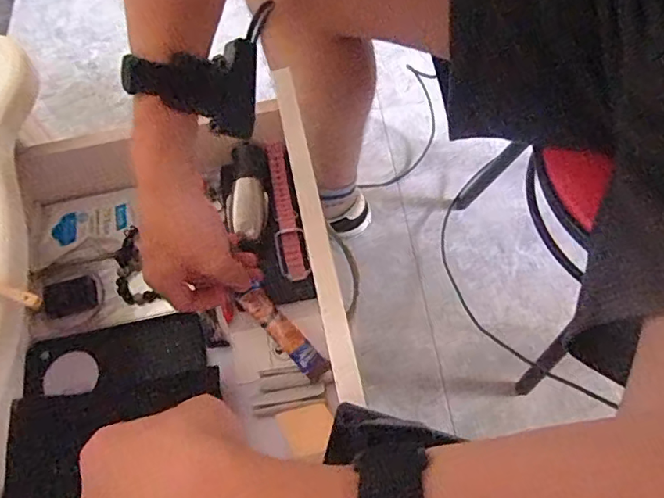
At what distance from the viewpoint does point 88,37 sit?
1.207 m

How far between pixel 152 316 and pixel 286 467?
13.67 inches

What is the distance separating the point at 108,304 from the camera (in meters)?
0.509

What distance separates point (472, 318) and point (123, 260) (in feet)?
1.777

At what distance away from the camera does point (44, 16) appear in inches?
48.33

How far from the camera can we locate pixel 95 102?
1.103 m

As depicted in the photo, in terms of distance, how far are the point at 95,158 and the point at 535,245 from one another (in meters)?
0.692

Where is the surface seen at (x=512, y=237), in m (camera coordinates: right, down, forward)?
(0.311, -0.020, 0.889)

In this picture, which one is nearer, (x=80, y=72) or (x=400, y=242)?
(x=400, y=242)

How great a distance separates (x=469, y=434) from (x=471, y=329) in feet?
0.513

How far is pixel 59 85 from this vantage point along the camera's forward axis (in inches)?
45.81

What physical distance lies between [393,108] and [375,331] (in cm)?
46.0

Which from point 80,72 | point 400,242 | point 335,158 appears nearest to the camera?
point 335,158

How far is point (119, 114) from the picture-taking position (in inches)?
43.64

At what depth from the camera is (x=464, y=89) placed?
528 mm

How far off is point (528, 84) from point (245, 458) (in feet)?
1.439

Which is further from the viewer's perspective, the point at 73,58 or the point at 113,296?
the point at 73,58

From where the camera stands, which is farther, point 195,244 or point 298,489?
point 195,244

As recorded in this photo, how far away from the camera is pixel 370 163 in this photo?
0.975m

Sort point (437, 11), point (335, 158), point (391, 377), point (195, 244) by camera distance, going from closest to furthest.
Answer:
point (195, 244) < point (437, 11) < point (335, 158) < point (391, 377)

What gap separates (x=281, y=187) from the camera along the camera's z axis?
538 mm

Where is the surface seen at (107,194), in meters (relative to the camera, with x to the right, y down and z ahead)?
(-0.241, -0.059, 0.557)

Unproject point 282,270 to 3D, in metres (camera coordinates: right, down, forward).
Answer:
(-0.047, 0.020, 0.494)
